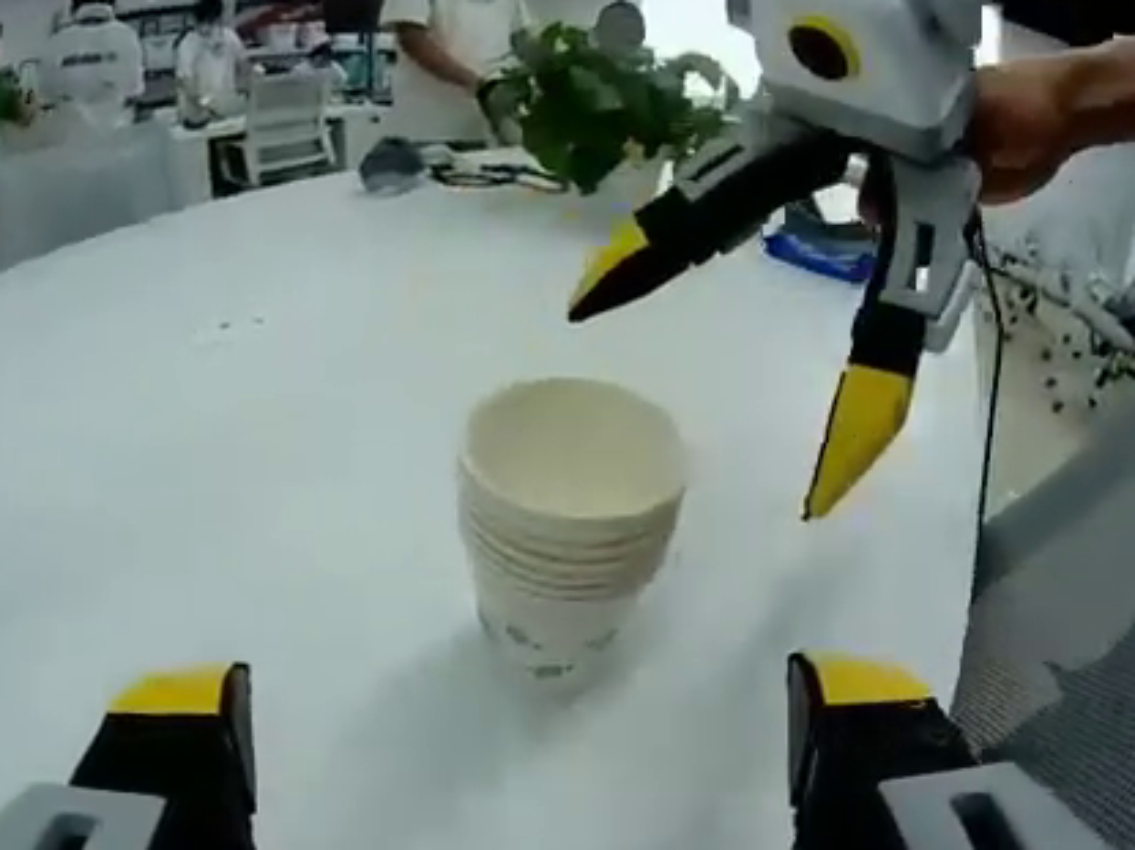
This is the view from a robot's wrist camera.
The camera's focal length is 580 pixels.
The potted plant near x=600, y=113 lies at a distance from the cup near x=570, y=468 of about 66.1 cm.
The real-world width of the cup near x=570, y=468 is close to 6.8 cm.
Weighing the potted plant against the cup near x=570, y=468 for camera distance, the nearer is the cup.
